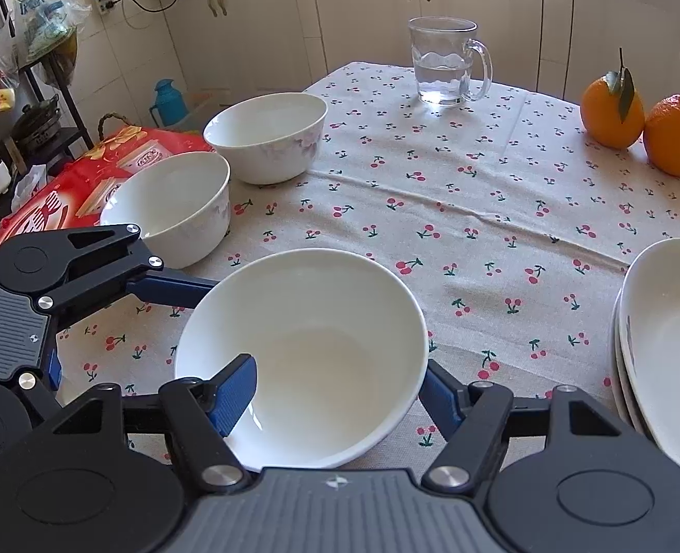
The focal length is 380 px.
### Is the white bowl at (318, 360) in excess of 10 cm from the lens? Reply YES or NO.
YES

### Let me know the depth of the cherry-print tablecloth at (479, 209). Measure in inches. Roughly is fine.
The estimated depth of the cherry-print tablecloth at (479, 209) from the camera is 11 in.

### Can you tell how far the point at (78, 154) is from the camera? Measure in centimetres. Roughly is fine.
The estimated depth of the point at (78, 154) from the camera is 119 cm.

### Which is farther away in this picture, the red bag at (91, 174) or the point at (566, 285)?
For the red bag at (91, 174) versus the point at (566, 285), the deeper object is the red bag at (91, 174).

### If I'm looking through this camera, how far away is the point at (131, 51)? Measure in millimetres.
The camera is separated from the point at (131, 51) by 1314 mm.

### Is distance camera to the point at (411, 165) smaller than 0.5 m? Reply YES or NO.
YES

